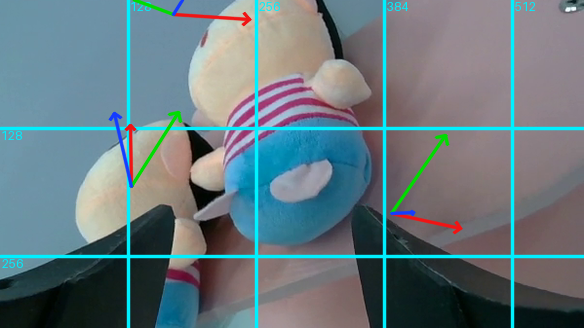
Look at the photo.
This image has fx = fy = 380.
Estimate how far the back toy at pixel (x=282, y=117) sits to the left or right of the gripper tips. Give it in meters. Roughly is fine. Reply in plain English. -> Laterally, the back toy at pixel (x=282, y=117) lies away from the gripper tips by 0.01 m to the right.
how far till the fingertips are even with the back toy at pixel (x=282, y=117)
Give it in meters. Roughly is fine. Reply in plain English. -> Along the gripper's pointing direction, the back toy at pixel (x=282, y=117) lies ahead of the fingertips by 0.06 m.
